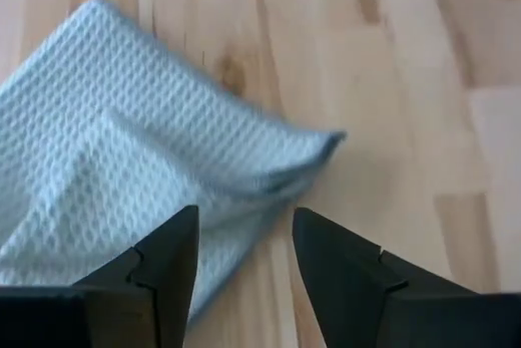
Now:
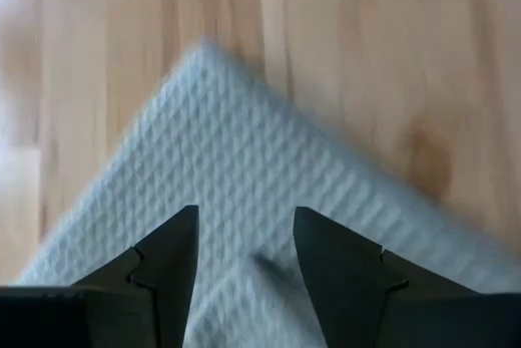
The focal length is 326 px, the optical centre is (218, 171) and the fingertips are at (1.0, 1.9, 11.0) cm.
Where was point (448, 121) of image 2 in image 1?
[244, 51]
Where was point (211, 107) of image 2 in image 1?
[97, 33]
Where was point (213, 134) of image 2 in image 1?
[99, 50]
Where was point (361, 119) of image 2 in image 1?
[195, 47]
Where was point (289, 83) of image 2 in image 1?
[153, 22]
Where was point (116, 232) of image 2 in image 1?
[18, 119]
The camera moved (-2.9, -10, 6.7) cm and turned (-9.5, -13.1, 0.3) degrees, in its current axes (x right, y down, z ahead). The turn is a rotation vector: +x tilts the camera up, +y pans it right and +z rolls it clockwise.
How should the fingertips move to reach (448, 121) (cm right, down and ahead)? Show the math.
Same point in image 1: (244, 51)
Lens distortion: small
Without the rotation = (244, 51) rotated by (9.5, 13.1, -0.3) degrees = (327, -23)
Disparity in y = -23 − 121 = -144 px
Pixels from centre = -23 − 171 = -194 px
Depth = (focal length × move down − pixels from centre × move ahead) ÷ disparity = (326 × (-10) − (-194) × 6.7) ÷ (-144) = (-3260 − (-1299.8)) ÷ (-144) = -1960.2 ÷ (-144) = 13.6 cm
Right of the camera = (x − centre x) × depth ÷ focal length = (448 − 218) × 13.6 ÷ 326 = 9.6 cm
Down from the camera = (y − centre y) × depth ÷ focal length = (121 − 171) × 13.6 ÷ 326 = -2.1 cm
From the fingertips = (right, down, depth) − fingertips = (9.6, -2.1, 13.6) − (1.0, 1.9, 11.0) = (8.6, -4.0, 2.6) cm
Between the fingers? no
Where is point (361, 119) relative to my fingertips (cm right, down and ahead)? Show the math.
Same point in image 1: (195, 47)
Lens distortion: small
Without the rotation = (195, 47) rotated by (9.5, 13.1, -0.3) degrees = (271, -22)
Disparity in y = -22 − 119 = -141 px
Pixels from centre = -22 − 171 = -193 px
Depth = (focal length × move down − pixels from centre × move ahead) ÷ disparity = (326 × (-10) − (-193) × 6.7) ÷ (-141) = (-3260 − (-1293.1)) ÷ (-141) = -1966.9 ÷ (-141) = 13.9 cm
Right of the camera = (x − centre x) × depth ÷ focal length = (361 − 218) × 13.9 ÷ 326 = 6.1 cm
Down from the camera = (y − centre y) × depth ÷ focal length = (119 − 171) × 13.9 ÷ 326 = -2.2 cm
From the fingertips = (right, down, depth) − fingertips = (6.1, -2.2, 13.9) − (1.0, 1.9, 11.0) = (5.1, -4.1, 2.9) cm
Between the fingers? no
